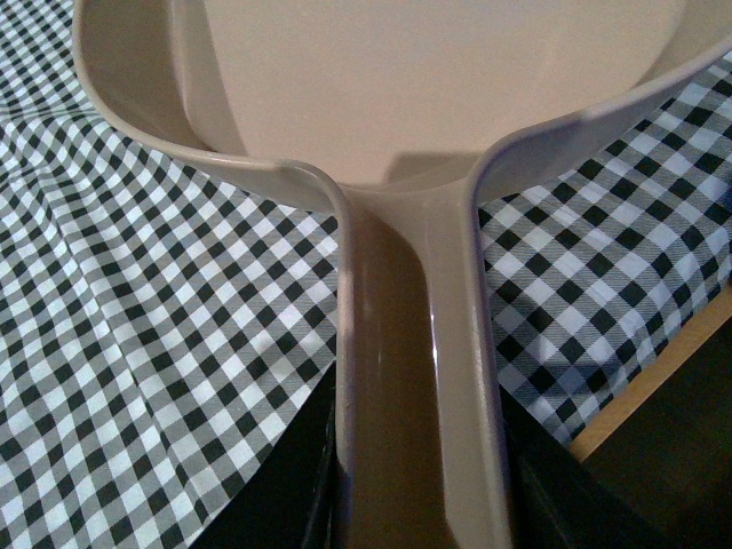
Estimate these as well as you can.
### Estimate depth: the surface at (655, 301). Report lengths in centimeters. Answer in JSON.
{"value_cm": 22.0}

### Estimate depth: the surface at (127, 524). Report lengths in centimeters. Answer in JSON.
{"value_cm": 22.6}

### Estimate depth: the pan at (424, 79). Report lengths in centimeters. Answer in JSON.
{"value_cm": 17.4}

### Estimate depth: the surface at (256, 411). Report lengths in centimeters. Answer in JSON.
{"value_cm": 23.6}

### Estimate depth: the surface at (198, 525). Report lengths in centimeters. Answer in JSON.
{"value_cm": 21.8}

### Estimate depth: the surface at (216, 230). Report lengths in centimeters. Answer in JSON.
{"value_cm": 29.2}

